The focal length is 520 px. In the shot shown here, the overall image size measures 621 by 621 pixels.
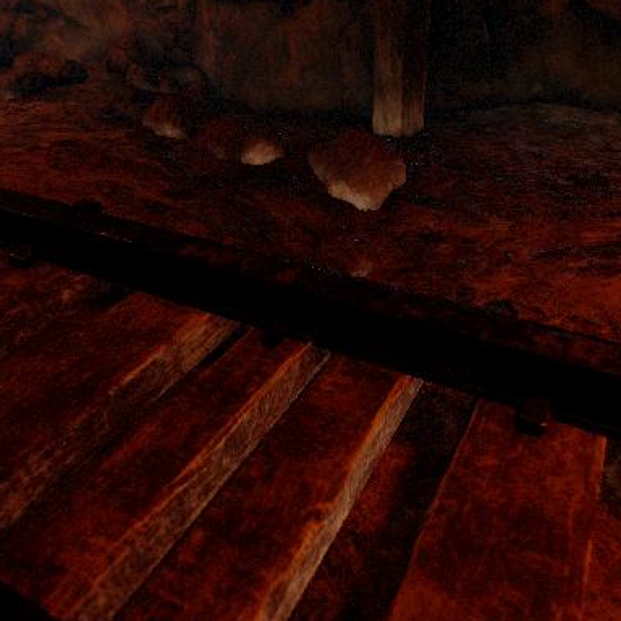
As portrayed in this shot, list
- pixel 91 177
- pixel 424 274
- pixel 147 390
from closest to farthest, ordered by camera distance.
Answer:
pixel 147 390 < pixel 424 274 < pixel 91 177

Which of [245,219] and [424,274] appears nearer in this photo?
[424,274]

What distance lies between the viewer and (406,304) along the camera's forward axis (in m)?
0.91

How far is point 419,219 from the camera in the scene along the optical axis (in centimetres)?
192

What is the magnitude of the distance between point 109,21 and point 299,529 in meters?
4.47

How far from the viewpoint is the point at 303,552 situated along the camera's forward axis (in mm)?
644

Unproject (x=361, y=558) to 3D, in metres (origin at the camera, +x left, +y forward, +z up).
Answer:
(-0.08, 0.80, -0.40)

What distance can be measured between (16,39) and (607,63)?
13.6 feet

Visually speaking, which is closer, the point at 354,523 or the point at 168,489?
the point at 168,489

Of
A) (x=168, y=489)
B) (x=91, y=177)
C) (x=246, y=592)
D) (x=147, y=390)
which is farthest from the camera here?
(x=91, y=177)

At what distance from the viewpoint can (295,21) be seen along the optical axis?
10.2ft

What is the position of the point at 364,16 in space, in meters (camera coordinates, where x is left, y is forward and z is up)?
(-0.31, 2.89, 1.57)

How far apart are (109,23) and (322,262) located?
3607 millimetres

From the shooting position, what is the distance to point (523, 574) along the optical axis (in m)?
0.58

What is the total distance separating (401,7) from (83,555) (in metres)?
2.38

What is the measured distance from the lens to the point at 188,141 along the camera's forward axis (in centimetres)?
237

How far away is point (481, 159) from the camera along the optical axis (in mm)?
2315

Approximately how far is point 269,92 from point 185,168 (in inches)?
56.3

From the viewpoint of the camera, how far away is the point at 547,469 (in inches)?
27.7

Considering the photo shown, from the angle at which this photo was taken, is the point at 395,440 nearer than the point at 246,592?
No

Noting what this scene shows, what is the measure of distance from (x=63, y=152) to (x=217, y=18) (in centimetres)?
197

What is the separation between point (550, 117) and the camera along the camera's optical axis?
8.81 feet

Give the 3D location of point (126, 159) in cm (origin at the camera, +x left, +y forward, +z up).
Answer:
(67, 203, 55)
